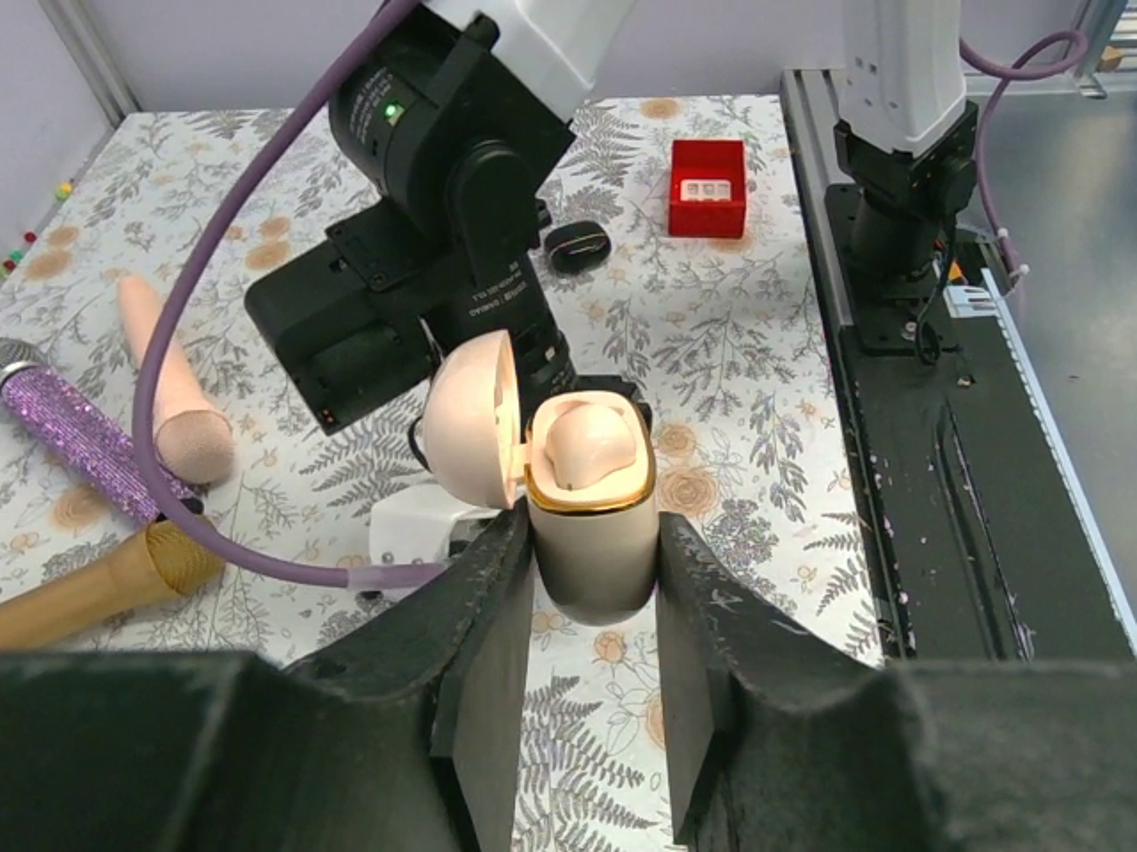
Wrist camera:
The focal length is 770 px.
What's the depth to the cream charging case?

4.8 inches.

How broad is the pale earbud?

0.5 inches.

